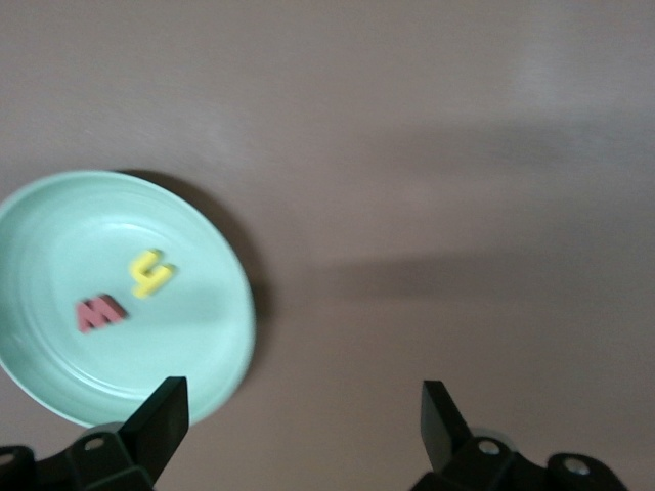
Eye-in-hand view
Is the part of the green plate @ (205, 306) lost if only the right half of the frame is kept?
[1] no
[2] yes
2
Which of the image's two halves, right or left, should you print if you want the red w-shaped letter out of the print?
[1] left
[2] right
2
Is the strip of image to the left of the red w-shaped letter narrower than the strip to its right?
[1] yes
[2] no
1
